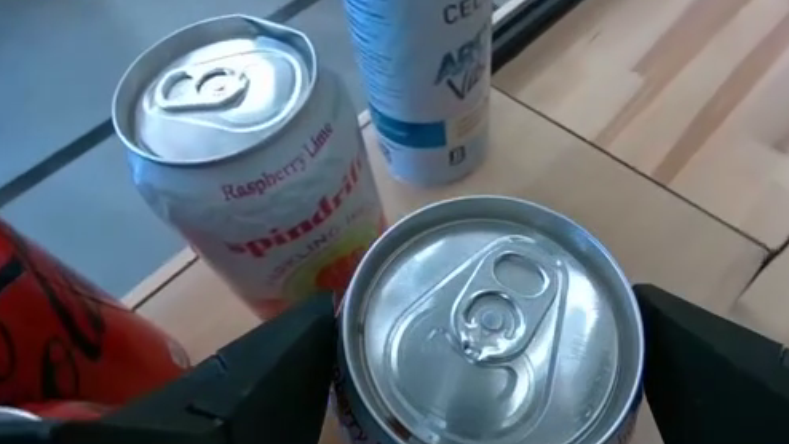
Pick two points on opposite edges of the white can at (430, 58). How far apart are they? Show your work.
True size ≈ 5.2 cm
Opposite edges: (356, 58), (489, 58)
Apparent size = 489 − 356 = 133 px
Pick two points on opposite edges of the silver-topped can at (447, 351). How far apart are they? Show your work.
True size ≈ 5.2 cm
Opposite edges: (339, 351), (642, 351)
Apparent size = 642 − 339 = 303 px
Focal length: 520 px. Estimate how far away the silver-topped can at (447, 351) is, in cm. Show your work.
Depth = focal length × true size / apparent size = 520 × 5.2 / 303 = 8.9 cm
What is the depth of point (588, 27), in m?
0.387
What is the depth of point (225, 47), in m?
0.143
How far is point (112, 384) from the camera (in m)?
0.159
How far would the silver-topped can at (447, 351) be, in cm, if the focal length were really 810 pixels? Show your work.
Depth = focal length × true size / apparent size = 810 × 5.2 / 303 = 13.9 cm
